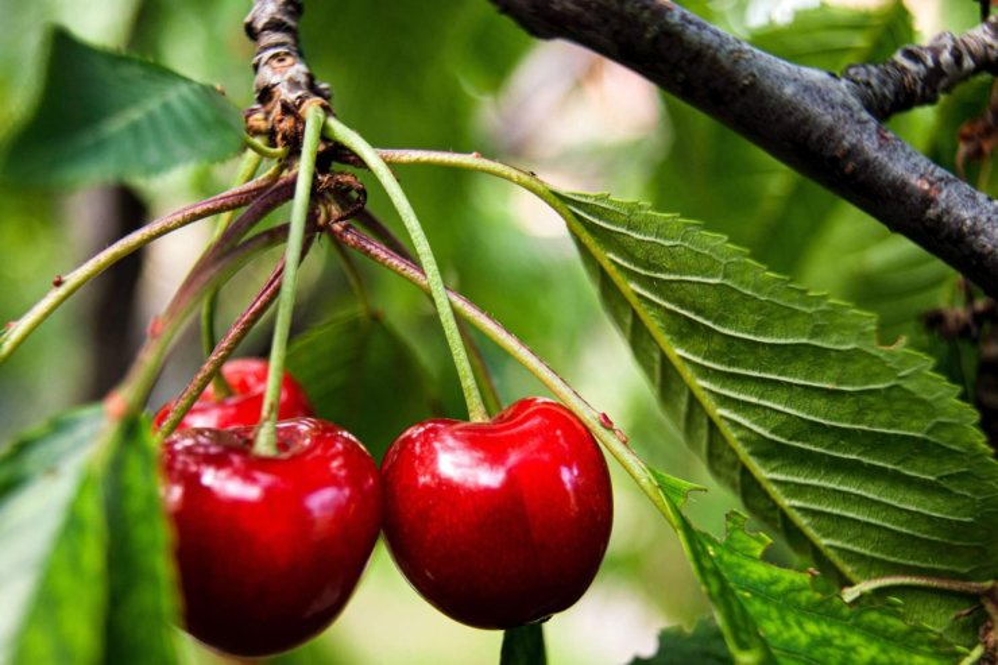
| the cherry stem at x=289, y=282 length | 36 millimeters |
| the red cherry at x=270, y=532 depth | 160 millimeters |
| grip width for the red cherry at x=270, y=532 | 24 millimeters |
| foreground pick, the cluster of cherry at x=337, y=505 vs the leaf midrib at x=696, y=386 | The cluster of cherry |
